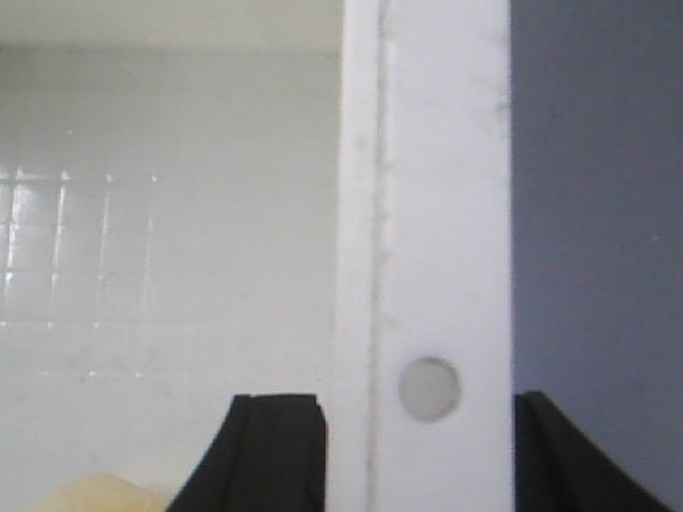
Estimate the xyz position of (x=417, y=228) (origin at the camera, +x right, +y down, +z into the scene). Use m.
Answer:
(0.008, -0.003, 0.086)

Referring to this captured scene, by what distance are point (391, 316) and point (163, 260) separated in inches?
9.55

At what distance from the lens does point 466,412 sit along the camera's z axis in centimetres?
8.0

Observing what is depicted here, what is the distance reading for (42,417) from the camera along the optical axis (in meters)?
0.308

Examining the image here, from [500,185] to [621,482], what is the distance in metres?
0.035

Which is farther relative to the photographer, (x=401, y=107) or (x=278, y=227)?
(x=278, y=227)

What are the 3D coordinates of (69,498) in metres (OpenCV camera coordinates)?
(-0.099, 0.089, 0.299)

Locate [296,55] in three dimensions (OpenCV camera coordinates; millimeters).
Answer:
(-17, -74, 291)

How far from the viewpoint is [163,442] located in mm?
296

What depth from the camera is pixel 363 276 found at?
8.8 centimetres

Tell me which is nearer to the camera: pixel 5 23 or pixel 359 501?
pixel 359 501

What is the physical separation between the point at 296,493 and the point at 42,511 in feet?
0.819

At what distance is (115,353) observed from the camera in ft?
1.001

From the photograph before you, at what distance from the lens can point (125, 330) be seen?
12.06 inches

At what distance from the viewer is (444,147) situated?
3.52 inches

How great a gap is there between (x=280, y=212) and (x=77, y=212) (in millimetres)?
80

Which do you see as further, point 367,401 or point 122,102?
point 122,102

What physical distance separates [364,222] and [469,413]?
0.025m

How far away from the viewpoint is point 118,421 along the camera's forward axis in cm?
29.9

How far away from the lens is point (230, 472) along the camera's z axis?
3.66 inches

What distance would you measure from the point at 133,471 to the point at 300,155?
0.135 metres
